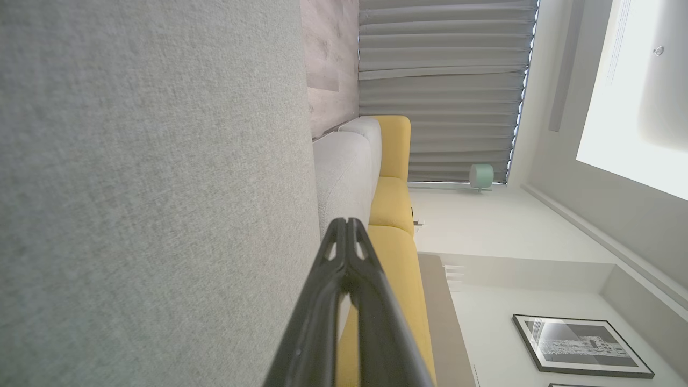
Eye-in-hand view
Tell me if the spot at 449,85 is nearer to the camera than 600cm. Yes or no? Yes
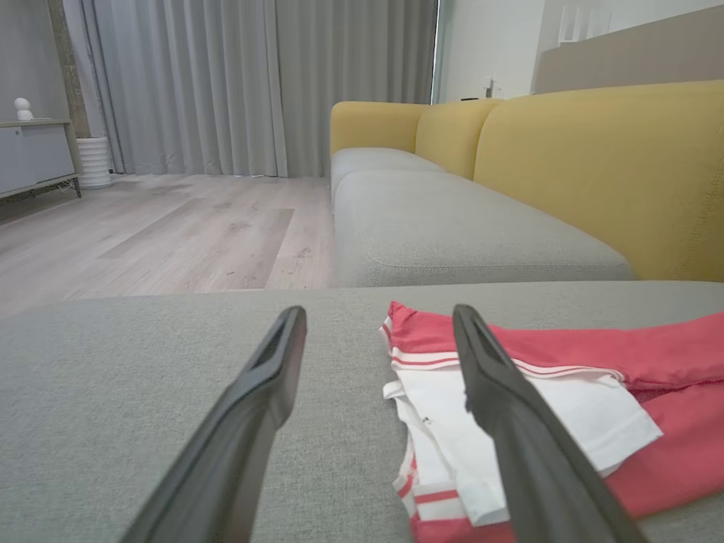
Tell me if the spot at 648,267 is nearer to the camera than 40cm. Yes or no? No
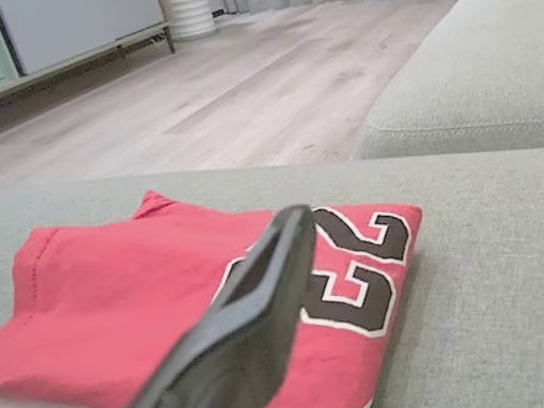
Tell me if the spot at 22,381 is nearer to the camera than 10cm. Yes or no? No
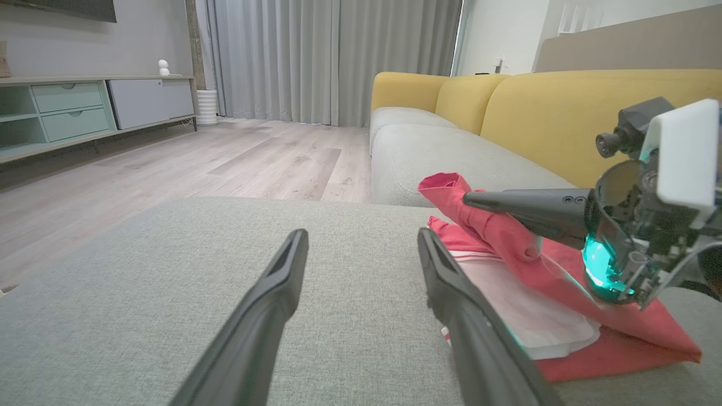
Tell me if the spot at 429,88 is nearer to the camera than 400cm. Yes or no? Yes
